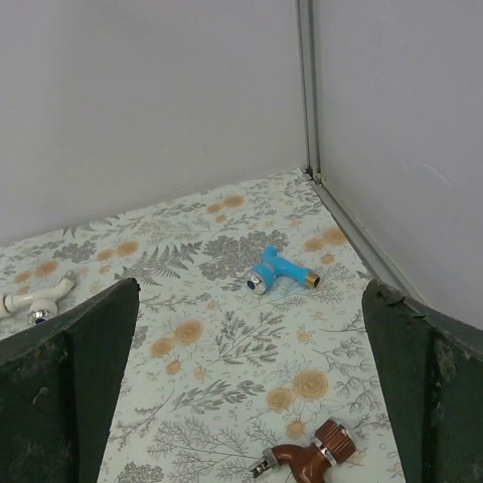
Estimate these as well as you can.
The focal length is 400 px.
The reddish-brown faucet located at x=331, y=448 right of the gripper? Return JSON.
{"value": true}
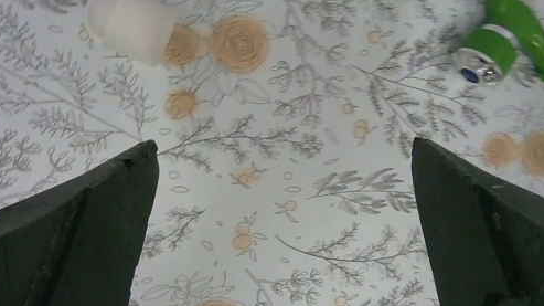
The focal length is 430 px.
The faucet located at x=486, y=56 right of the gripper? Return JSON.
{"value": true}
